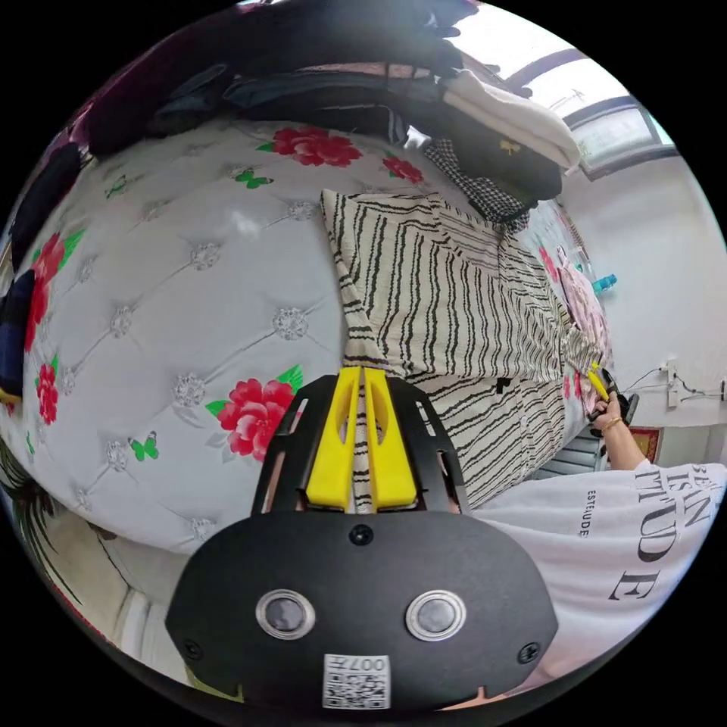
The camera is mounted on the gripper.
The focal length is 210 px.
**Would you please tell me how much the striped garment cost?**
I'm sorry, but I can't tell the garment's price from the photo.

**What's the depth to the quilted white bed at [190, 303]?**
The depth is 15.5 centimetres.

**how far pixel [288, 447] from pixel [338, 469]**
Looks like 2.1 centimetres.

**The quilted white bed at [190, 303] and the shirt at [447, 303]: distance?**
Estimated: 28.4 centimetres.

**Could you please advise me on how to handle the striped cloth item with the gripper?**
Please grip it gently by an edge and move it slowly, so the fabric doesn't snag, stretch or bunch up.

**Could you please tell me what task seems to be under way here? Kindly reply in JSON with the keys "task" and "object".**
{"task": "folding or arranging clothing", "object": "striped garment"}

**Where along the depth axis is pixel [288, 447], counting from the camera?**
Pixel [288, 447] sits about 7.4 centimetres away.

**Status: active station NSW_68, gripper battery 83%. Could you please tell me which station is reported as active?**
It's NSW_68.

